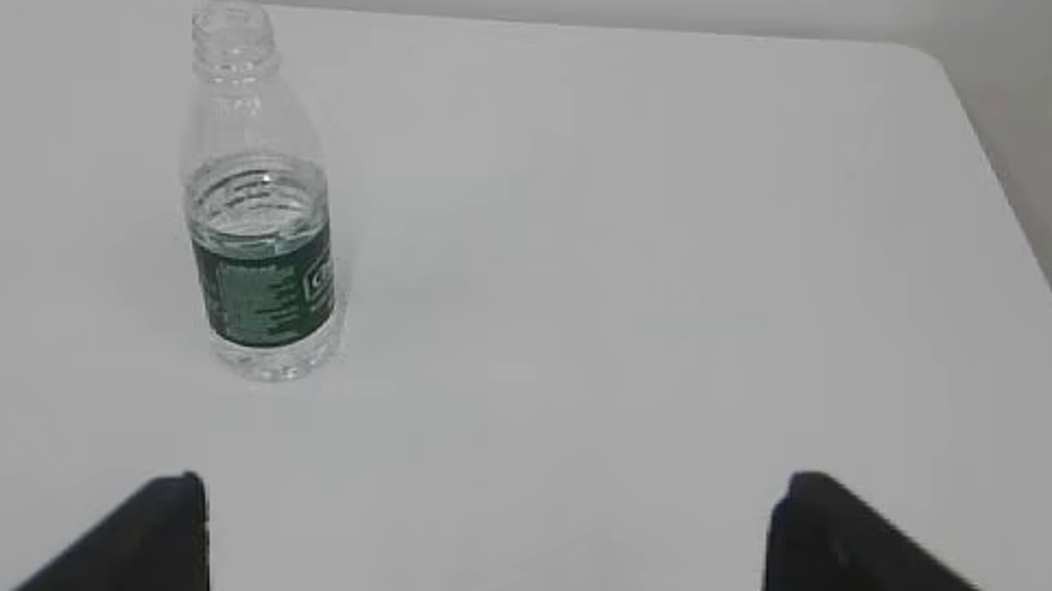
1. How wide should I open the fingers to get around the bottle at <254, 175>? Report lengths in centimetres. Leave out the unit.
5.9
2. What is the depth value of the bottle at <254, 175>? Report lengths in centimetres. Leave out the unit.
43.3
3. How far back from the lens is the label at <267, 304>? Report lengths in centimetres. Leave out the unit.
46.3
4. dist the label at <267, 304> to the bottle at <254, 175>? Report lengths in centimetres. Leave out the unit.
6.0
